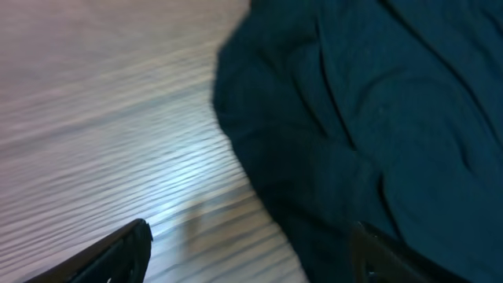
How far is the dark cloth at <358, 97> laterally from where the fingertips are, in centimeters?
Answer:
Right 9.2 centimeters.
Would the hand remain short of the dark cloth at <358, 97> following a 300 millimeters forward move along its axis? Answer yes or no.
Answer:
No.
